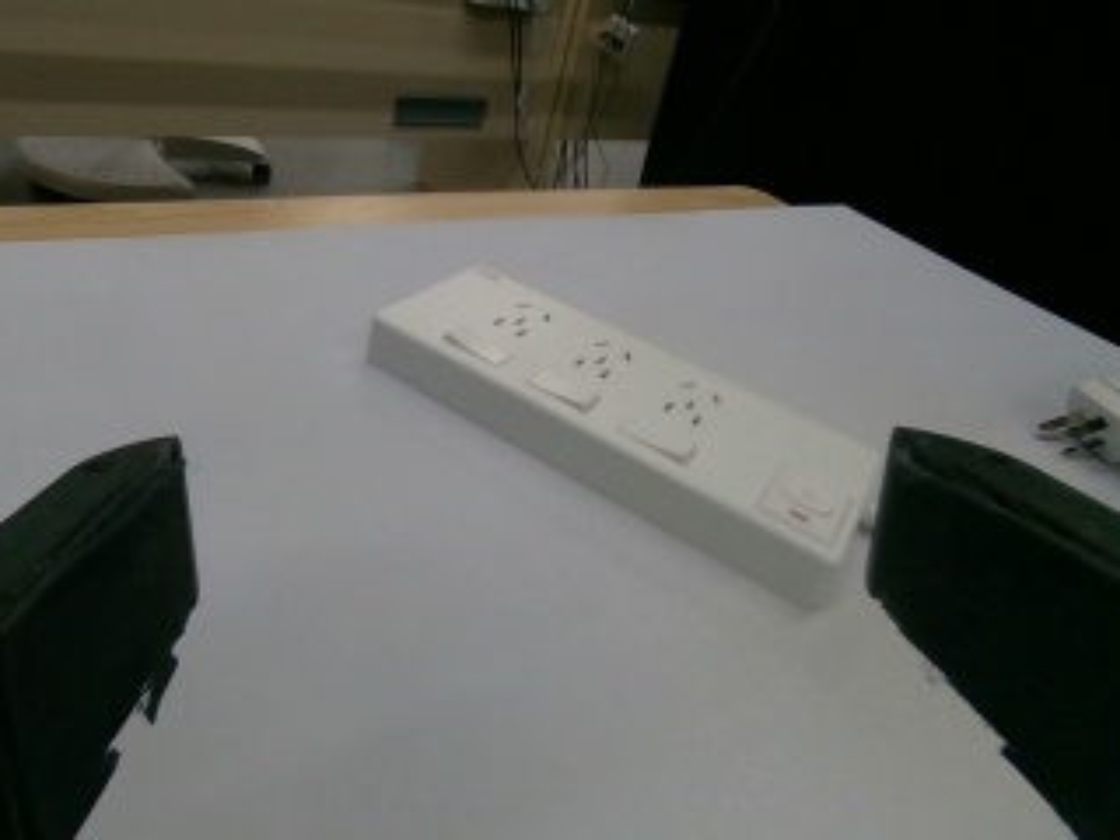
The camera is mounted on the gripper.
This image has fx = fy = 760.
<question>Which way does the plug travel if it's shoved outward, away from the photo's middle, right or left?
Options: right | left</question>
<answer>right</answer>
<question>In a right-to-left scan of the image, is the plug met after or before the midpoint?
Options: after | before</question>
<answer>before</answer>
